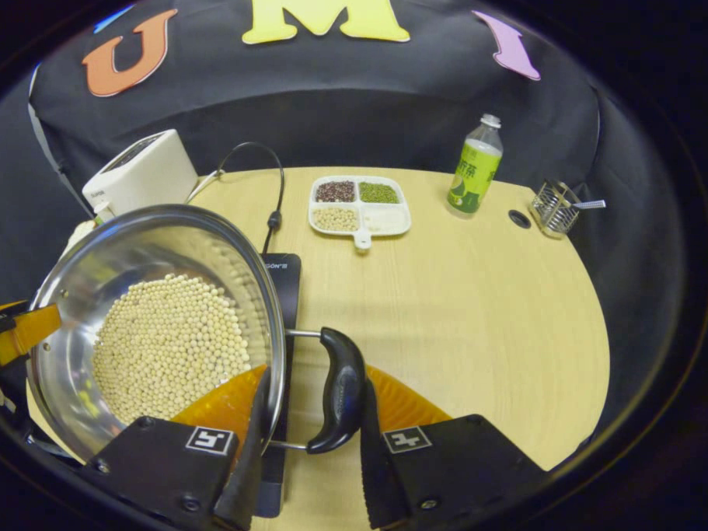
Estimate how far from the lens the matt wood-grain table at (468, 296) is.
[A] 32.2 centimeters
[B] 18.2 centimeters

A

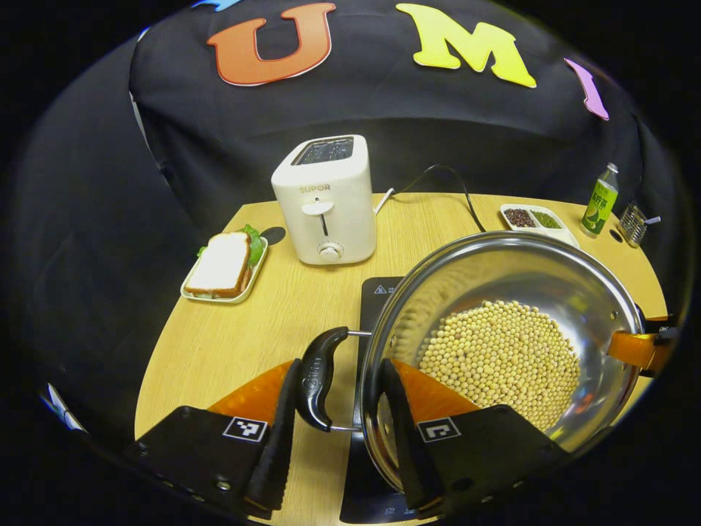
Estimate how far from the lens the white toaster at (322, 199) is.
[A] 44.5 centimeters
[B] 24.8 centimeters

B

